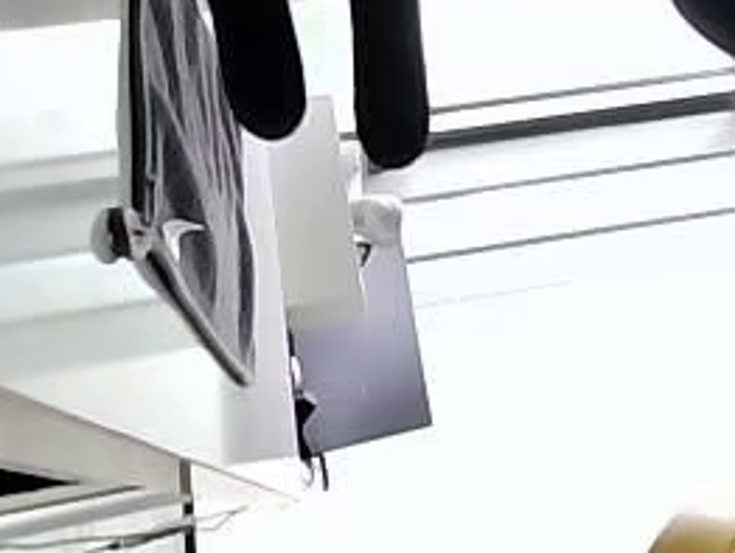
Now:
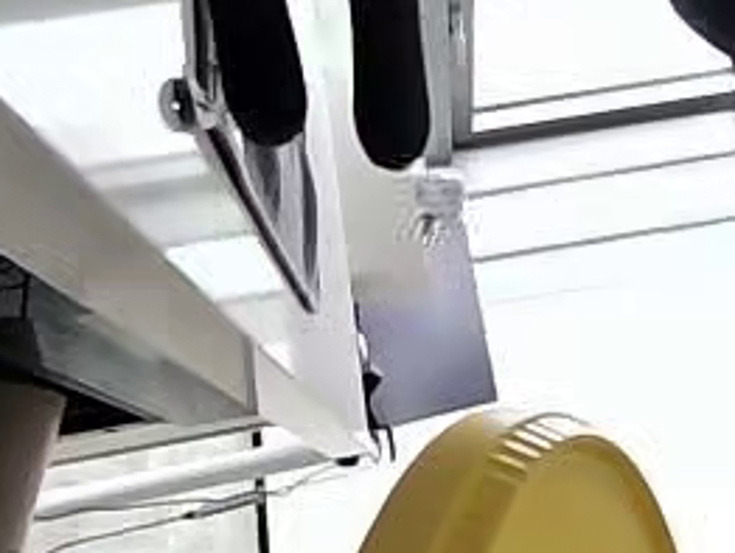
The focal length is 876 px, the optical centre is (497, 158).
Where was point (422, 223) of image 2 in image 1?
[360, 250]
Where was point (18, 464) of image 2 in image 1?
out of view
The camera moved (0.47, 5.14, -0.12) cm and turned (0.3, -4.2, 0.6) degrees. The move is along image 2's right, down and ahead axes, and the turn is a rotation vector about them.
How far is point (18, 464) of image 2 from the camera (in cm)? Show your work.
In image 1: out of view, so can't triangulate
Estimated depth ≈ 64.3 cm
